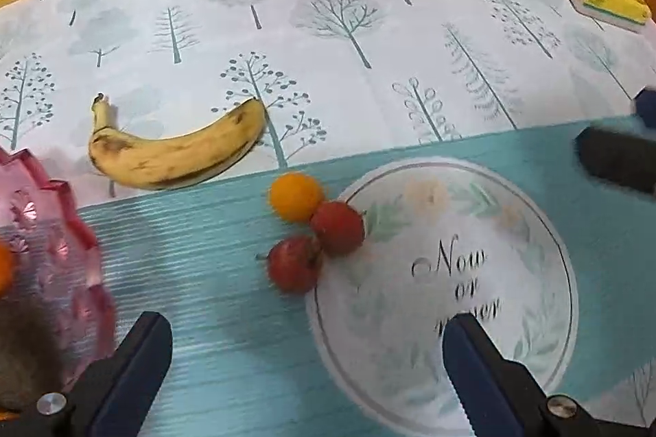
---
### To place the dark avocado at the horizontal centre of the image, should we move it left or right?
right

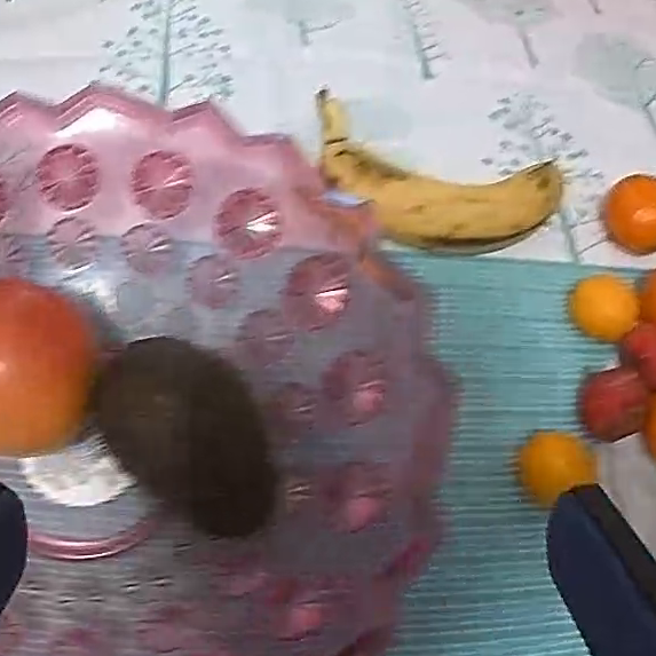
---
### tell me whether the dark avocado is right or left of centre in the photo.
left

